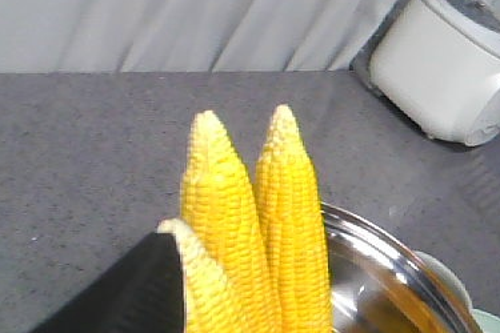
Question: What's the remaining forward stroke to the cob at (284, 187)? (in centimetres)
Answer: approximately 25.6 centimetres

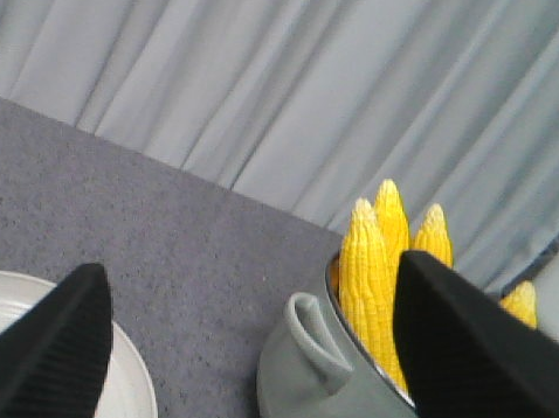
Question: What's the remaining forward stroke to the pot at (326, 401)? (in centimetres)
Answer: approximately 21.3 centimetres

